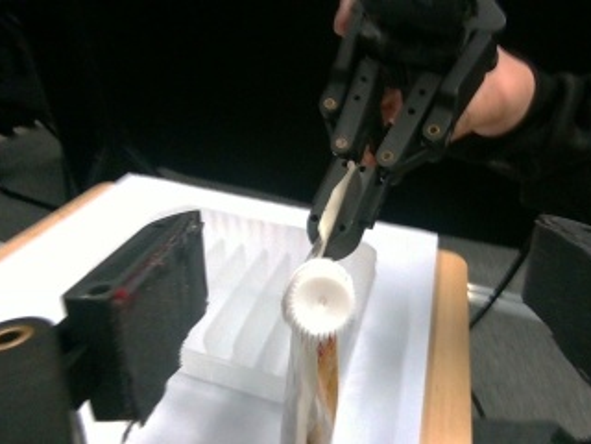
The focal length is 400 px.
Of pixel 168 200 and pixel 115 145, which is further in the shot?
pixel 115 145

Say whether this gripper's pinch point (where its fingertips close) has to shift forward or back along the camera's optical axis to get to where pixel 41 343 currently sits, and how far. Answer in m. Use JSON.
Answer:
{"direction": "back", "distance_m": 0.051}

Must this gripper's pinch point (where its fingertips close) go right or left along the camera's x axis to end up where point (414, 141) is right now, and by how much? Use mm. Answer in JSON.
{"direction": "right", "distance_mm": 33}

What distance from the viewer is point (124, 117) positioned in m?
1.438

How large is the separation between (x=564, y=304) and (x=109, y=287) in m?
0.087

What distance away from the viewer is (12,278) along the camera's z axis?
46.9cm

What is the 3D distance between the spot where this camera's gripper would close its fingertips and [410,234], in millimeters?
463

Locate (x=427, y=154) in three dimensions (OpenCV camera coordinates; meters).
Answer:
(0.057, -0.029, 0.170)

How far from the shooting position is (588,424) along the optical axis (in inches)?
37.58

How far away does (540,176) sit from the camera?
0.876 ft

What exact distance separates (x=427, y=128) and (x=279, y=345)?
231 mm

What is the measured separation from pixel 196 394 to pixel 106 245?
255mm

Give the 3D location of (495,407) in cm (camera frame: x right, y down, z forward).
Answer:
(52.2, 48.4, 99.7)

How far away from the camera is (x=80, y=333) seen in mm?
66

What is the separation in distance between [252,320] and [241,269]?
78mm

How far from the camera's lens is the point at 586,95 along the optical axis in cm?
23.8

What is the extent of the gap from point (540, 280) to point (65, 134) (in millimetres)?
1625

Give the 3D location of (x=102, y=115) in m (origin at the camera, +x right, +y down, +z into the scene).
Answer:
(-0.637, -0.352, 1.383)

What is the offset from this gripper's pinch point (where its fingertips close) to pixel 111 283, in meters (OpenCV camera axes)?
(-0.049, 0.003, -0.044)

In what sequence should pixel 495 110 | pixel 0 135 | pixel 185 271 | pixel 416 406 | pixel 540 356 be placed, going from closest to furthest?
pixel 185 271, pixel 495 110, pixel 416 406, pixel 540 356, pixel 0 135

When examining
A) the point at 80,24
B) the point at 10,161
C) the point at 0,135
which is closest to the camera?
the point at 80,24

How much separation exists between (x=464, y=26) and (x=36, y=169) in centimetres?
220.0

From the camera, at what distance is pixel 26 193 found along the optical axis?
5.830 feet

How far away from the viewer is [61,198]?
68.61 inches

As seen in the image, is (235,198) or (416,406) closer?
(416,406)

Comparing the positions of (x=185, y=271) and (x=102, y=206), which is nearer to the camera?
(x=185, y=271)

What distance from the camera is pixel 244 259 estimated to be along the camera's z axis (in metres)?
0.430
